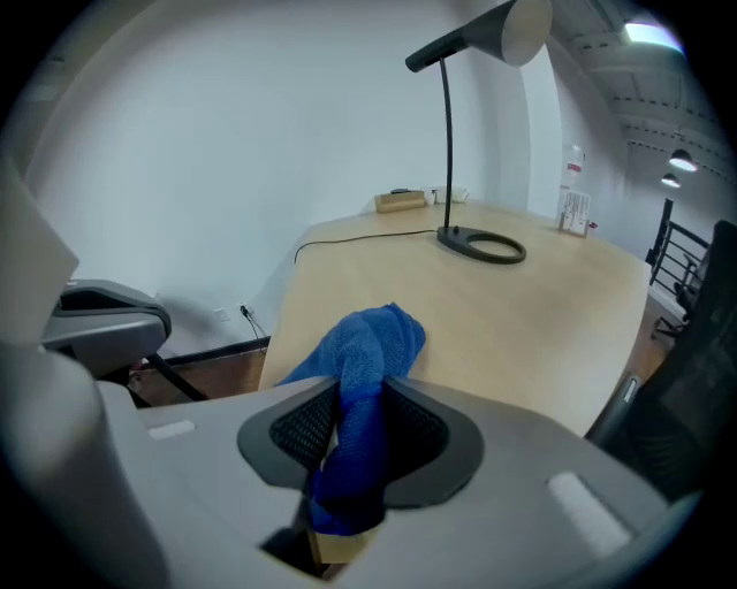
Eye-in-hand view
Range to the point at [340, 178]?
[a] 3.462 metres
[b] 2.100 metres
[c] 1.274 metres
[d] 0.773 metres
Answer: [d] 0.773 metres
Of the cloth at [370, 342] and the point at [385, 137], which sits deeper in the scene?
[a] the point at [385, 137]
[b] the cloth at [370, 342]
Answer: [a] the point at [385, 137]
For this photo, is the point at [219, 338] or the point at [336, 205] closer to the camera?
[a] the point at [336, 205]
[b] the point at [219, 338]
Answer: [a] the point at [336, 205]
